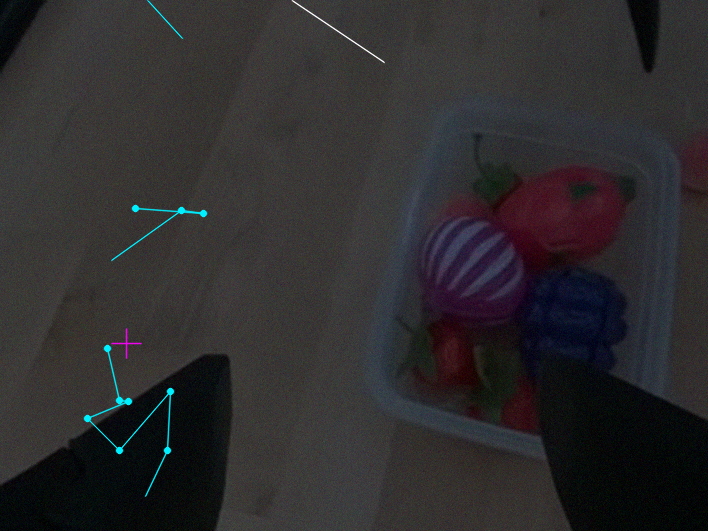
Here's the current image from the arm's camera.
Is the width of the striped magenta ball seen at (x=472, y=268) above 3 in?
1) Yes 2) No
2
